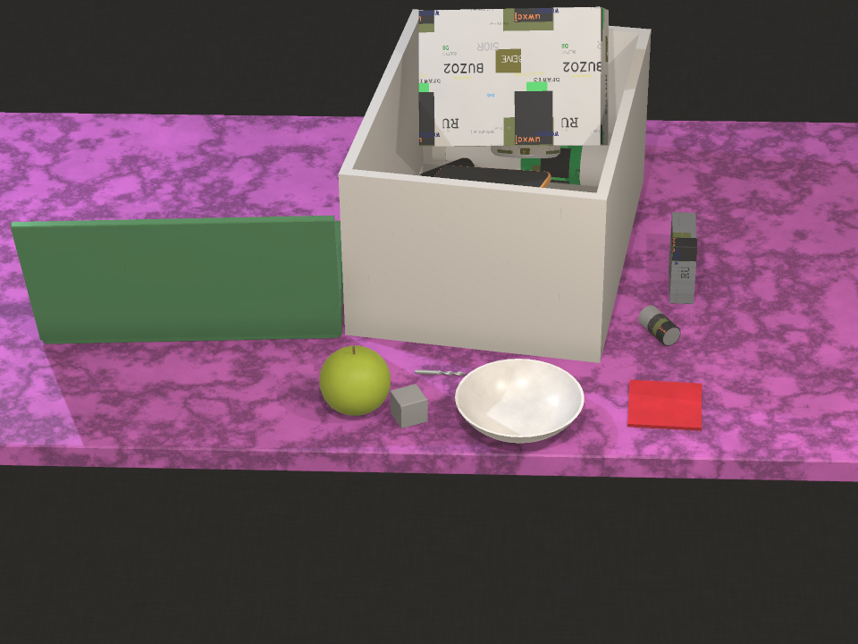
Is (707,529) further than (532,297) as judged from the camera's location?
Yes

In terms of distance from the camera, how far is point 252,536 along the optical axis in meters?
3.520

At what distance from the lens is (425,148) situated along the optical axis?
9.426ft

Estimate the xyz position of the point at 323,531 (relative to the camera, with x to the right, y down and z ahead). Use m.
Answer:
(-0.169, 0.334, 3.526)

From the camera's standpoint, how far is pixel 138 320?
8.336ft

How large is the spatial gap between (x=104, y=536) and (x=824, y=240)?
4.443 ft

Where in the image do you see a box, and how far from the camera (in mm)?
[682, 258], 2587 mm

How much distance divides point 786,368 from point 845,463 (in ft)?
0.569

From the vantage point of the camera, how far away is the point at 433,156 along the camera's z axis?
2.805 m

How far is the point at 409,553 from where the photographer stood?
11.423 feet

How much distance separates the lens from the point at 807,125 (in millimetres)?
2960

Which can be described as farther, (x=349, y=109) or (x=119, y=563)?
(x=349, y=109)

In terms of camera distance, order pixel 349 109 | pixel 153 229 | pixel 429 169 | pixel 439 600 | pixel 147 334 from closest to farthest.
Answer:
pixel 153 229 < pixel 147 334 < pixel 429 169 < pixel 439 600 < pixel 349 109

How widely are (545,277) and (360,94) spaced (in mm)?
2251

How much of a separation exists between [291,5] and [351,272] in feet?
8.435

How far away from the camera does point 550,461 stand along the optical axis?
7.878ft

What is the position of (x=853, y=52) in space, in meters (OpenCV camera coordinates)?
(0.919, -0.584, 4.794)

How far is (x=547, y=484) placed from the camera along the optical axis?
361.6 cm

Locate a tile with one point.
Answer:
(665,405)
